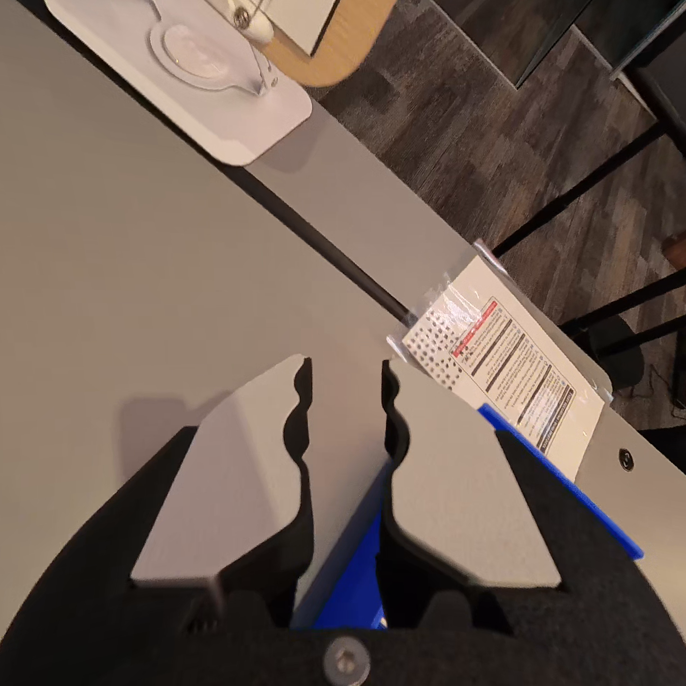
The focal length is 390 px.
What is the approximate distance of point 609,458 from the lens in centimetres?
55.9

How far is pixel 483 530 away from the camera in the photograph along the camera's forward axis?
6.6 cm

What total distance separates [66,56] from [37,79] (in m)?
0.04

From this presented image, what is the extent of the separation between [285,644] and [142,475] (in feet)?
0.16

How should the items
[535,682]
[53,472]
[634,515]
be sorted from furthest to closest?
1. [634,515]
2. [53,472]
3. [535,682]

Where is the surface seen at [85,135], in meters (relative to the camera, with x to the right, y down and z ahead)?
(-0.225, -0.176, 0.374)

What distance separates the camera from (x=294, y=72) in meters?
0.33

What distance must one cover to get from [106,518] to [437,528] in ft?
0.20

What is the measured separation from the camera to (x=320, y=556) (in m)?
0.31

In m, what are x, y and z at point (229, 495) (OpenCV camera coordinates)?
(-0.022, 0.030, 0.072)

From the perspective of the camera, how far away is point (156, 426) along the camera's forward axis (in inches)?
11.93

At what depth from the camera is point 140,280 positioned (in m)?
0.34

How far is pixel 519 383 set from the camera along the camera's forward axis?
48.7cm

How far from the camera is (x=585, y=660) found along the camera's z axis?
47 mm

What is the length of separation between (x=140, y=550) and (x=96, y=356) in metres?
0.29

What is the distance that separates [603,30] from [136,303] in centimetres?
438.8

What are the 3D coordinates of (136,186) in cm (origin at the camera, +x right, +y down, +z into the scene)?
(-18.5, -13.5, 37.5)

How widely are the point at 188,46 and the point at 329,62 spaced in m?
0.22

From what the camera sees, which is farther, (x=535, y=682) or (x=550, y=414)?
(x=550, y=414)

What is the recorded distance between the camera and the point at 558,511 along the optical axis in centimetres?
6.9

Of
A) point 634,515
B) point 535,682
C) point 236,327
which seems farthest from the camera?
point 634,515

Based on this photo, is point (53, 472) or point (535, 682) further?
point (53, 472)
